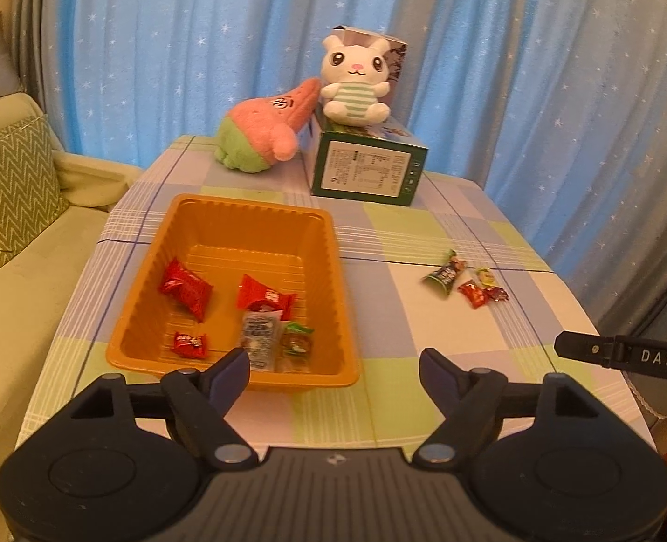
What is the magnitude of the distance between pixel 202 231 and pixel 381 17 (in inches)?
28.60

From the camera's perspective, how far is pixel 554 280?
59.3 centimetres

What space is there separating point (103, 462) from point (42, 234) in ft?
3.959

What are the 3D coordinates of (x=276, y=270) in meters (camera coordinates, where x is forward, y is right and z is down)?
(0.459, -0.076, -0.001)

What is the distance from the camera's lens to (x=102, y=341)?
0.309 meters

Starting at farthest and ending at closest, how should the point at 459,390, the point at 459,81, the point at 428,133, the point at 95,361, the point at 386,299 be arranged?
the point at 428,133 > the point at 459,81 > the point at 386,299 > the point at 95,361 > the point at 459,390

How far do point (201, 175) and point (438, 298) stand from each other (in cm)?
47.6

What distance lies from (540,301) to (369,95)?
0.473 metres

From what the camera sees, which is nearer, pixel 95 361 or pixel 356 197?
pixel 95 361

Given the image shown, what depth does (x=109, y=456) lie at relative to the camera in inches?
2.01

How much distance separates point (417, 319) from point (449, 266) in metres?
0.119

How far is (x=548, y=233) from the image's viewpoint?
1.021m

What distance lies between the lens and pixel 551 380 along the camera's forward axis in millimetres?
81

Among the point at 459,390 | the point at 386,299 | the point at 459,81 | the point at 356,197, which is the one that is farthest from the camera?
the point at 459,81

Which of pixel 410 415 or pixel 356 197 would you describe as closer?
pixel 410 415

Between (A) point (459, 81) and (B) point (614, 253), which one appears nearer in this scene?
(A) point (459, 81)

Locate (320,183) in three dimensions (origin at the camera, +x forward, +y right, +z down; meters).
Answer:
(0.620, -0.024, -0.158)

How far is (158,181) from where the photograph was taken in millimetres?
565

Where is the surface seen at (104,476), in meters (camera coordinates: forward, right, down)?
(0.045, -0.042, 0.038)

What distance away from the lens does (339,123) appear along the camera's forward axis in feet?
1.931

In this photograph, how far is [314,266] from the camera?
0.432m

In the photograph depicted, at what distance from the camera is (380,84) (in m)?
0.562

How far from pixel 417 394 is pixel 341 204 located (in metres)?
0.380
